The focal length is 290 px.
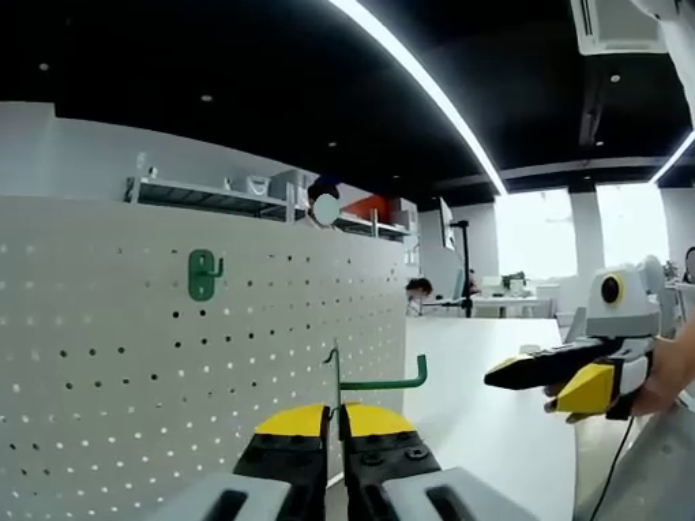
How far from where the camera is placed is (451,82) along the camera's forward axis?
2383 mm

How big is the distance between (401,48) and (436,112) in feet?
4.876

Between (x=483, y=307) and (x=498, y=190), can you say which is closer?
(x=483, y=307)

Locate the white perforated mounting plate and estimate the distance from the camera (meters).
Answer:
(96, 373), 0.143 meters

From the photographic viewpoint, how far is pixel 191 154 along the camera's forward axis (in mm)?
2498

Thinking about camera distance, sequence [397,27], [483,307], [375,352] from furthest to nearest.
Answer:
[483,307]
[397,27]
[375,352]

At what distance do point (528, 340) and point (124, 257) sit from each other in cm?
141.7

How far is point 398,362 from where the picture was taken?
0.491 m

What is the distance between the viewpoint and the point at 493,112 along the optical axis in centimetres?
283.7

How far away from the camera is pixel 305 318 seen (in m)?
0.322

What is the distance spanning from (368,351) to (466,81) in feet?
9.807

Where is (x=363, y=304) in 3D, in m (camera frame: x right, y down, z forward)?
(0.023, 0.063, 0.411)

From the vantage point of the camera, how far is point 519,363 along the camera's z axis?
189 mm

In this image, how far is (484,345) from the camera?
1127mm

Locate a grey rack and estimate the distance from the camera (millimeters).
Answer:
(210, 191), 2195 millimeters

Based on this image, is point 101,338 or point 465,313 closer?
point 101,338

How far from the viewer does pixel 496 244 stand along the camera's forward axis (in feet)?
17.390

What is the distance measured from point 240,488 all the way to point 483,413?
0.650 meters

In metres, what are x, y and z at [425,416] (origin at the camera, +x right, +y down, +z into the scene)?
(0.179, 0.343, 0.557)
